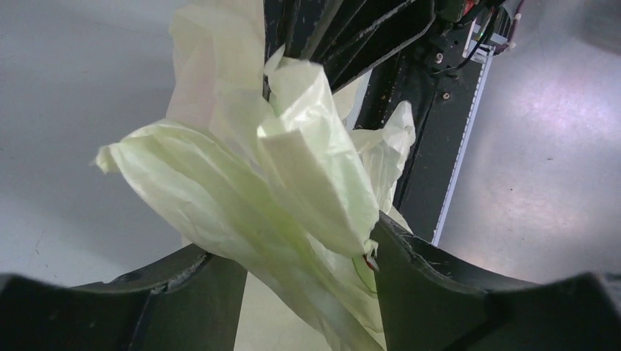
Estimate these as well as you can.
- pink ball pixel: Pink ball not found
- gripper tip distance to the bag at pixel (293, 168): 3 inches
